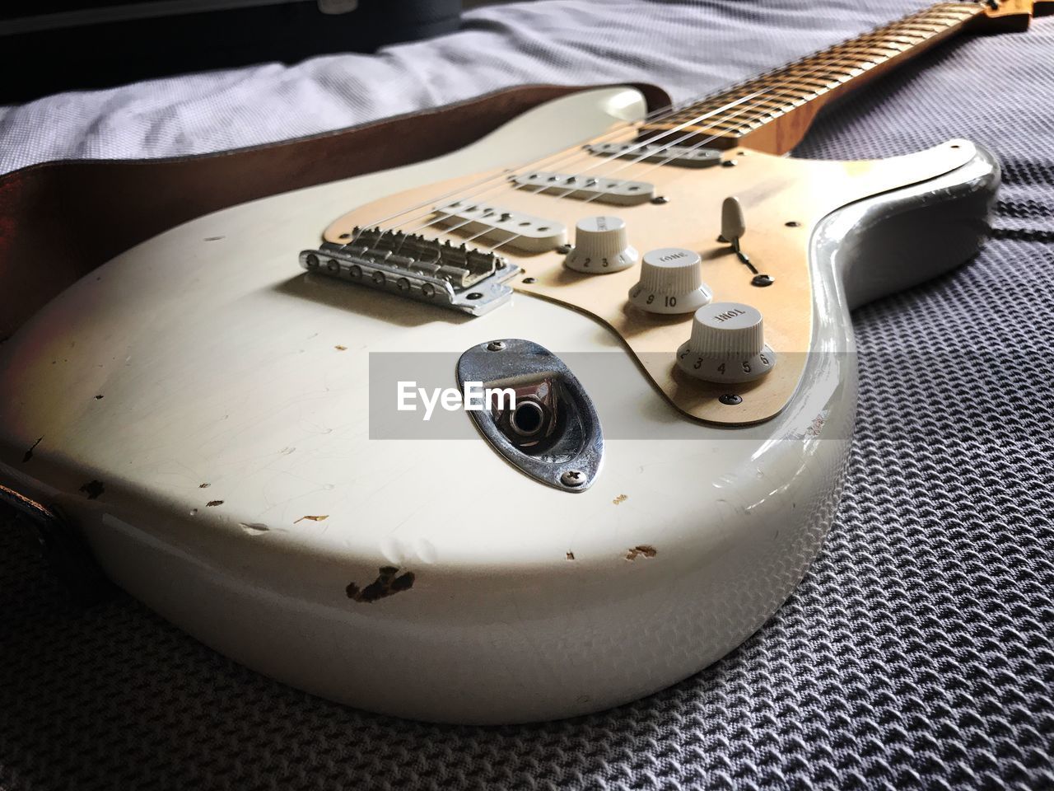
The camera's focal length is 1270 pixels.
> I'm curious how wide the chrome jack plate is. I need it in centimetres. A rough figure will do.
3
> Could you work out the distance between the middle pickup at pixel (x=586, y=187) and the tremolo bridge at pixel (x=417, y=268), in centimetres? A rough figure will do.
11
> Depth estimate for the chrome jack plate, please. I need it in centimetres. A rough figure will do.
38
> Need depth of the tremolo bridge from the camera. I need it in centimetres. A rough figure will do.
44
